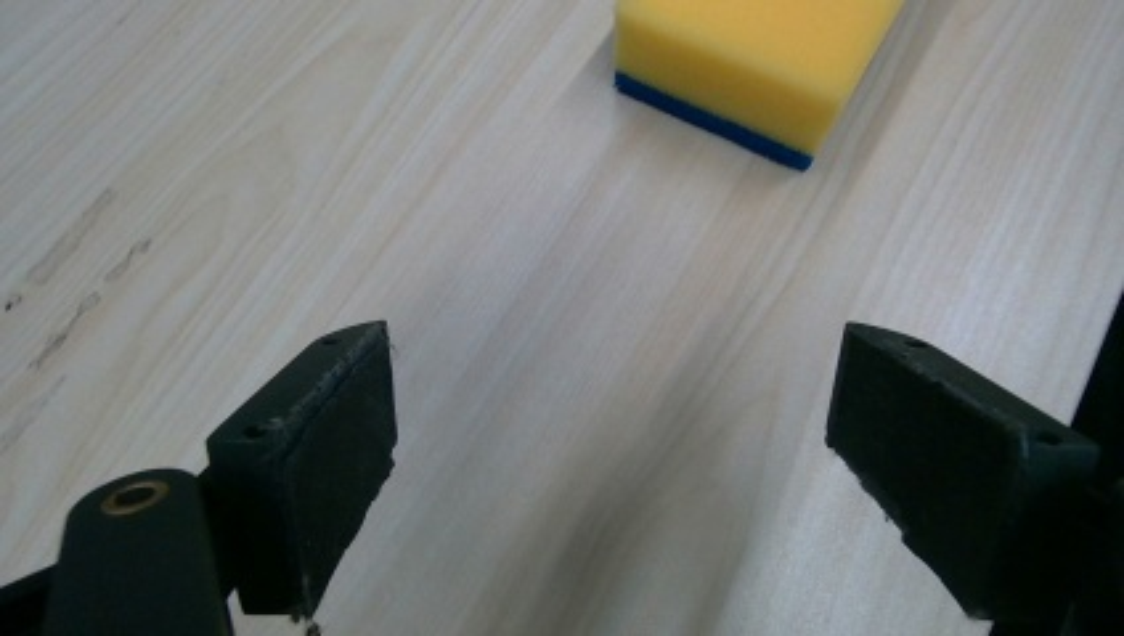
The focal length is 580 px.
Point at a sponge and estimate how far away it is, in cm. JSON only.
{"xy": [746, 64], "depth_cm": 15.3}
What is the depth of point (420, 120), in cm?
19.9
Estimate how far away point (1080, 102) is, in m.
0.176
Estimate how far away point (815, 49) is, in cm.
15.0
